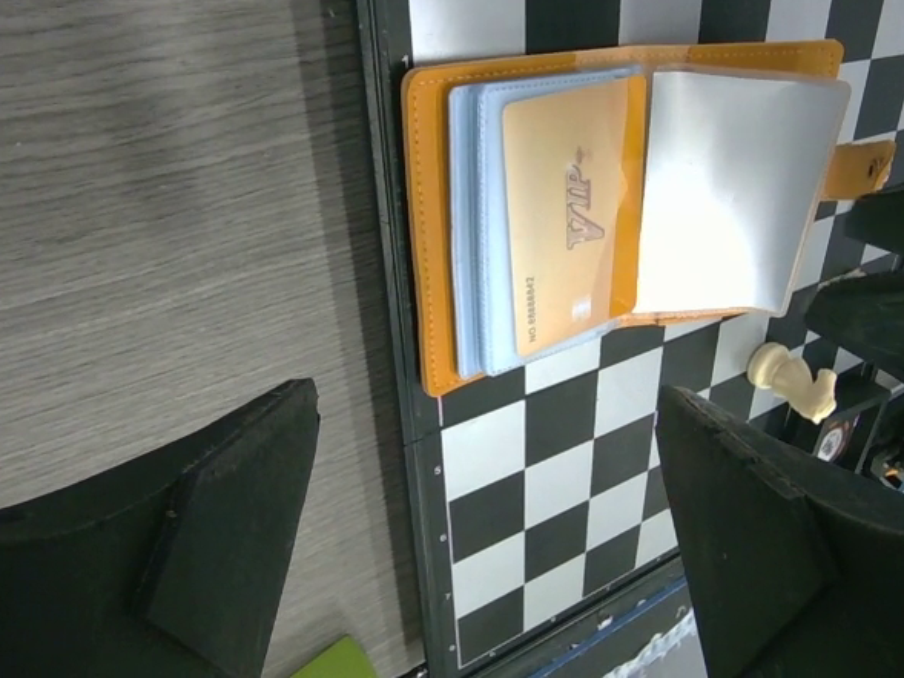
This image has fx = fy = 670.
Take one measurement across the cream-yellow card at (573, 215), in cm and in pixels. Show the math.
Physical span ≈ 8.4 cm
Edge pixels: (573, 89), (573, 335)
Apparent span = 335 - 89 = 246 px
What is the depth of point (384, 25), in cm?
16.9
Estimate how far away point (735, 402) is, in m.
0.338
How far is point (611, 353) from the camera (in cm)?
27.1
